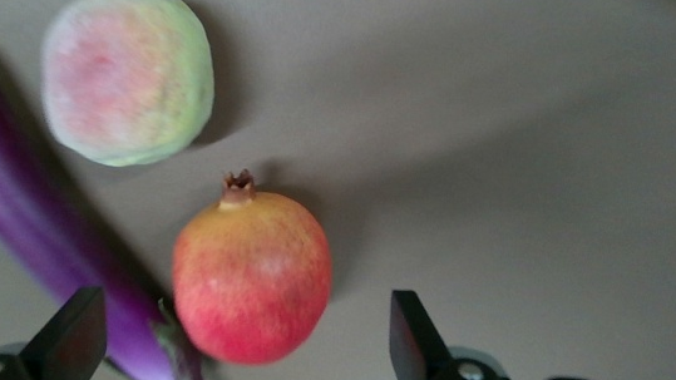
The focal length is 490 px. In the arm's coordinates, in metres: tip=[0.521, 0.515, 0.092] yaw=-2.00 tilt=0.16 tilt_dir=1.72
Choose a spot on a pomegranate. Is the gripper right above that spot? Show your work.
Pomegranate: pixel (251, 257)
Going straight down, the gripper lands at: (268, 252)
Gap right in the image: about -0.006 m
Gap up in the image: about -0.001 m
Image right, in the arm's axes = (cos(yaw), sin(yaw)) = (cos(-2.00), sin(-2.00)) = (-0.416, -0.909)
Image up, in the arm's axes = (-sin(yaw), cos(yaw)) = (0.909, -0.416)
Move = gap right * image right + gap up * image up = -0.006 * (-0.416, -0.909) + (-0.001) * (0.909, -0.416) = (0.002, 0.006) m
New position = tip + move = (0.521, 0.515) + (0.002, 0.006) = (0.523, 0.521) m
Distance to move = sqrt(0.002^2 + 0.006^2) = 0.006 m
Lined up (within 0.02 m)? 0.006 < 0.02, so yes
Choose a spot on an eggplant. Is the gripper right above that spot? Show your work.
Eggplant: pixel (0, 176)
Going straight down, the gripper lands at: (268, 252)
Gap right in the image: about -0.137 m
Gap up in the image: about 0.021 m
Image right, in the arm's axes = (cos(yaw), sin(yaw)) = (cos(-2.00), sin(-2.00)) = (-0.416, -0.909)
Image up, in the arm's axes = (-sin(yaw), cos(yaw)) = (0.909, -0.416)
Move = gap right * image right + gap up * image up = -0.137 * (-0.416, -0.909) + 0.021 * (0.909, -0.416) = (0.076, 0.116) m
New position = tip + move = (0.521, 0.515) + (0.076, 0.116) = (0.597, 0.631) m
Distance to move = sqrt(0.076^2 + 0.116^2) = 0.139 m
Lined up (within 0.02 m)? 0.139 >= 0.02, so no
